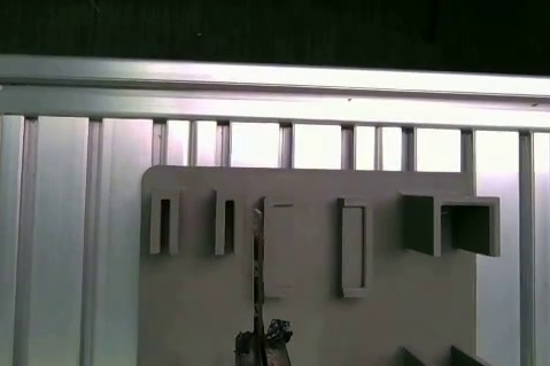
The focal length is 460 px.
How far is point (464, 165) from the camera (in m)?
0.292
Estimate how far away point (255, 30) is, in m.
1.069
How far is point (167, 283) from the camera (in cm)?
27.2
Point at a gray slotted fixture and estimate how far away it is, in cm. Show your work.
Location: (380, 311)
Edge pixels: (140, 290), (474, 298)
Size in the image = √((474 − 140)² + (298 − 290)²) = 334 px
Real size ≈ 20.6 cm
Distance = focal length × real size ÷ size in the image = 460 × 20.6 ÷ 334 = 28.4 cm
